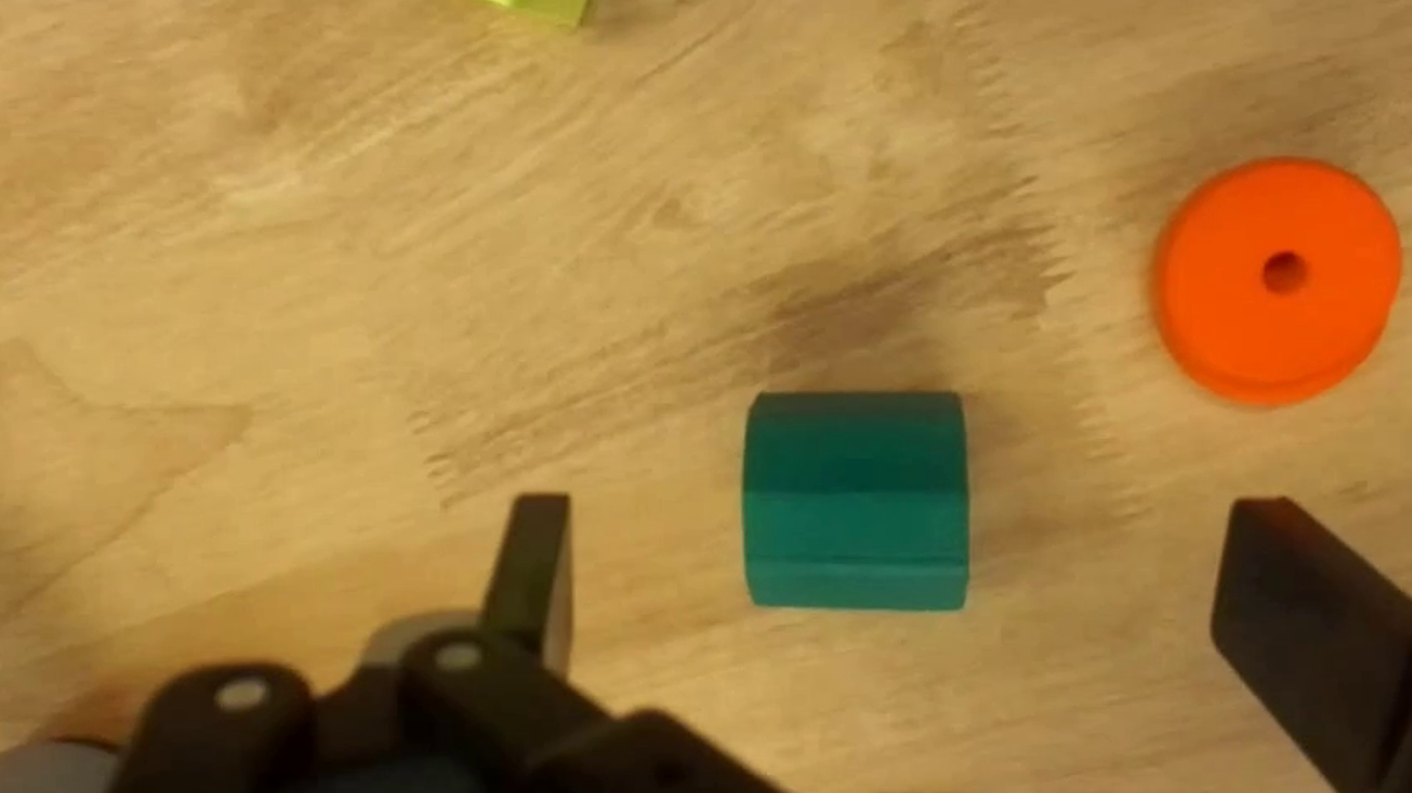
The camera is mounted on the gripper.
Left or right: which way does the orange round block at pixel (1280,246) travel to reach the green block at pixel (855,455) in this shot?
left

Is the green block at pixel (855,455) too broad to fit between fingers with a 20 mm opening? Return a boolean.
true

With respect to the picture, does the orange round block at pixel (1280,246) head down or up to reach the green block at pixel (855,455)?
down

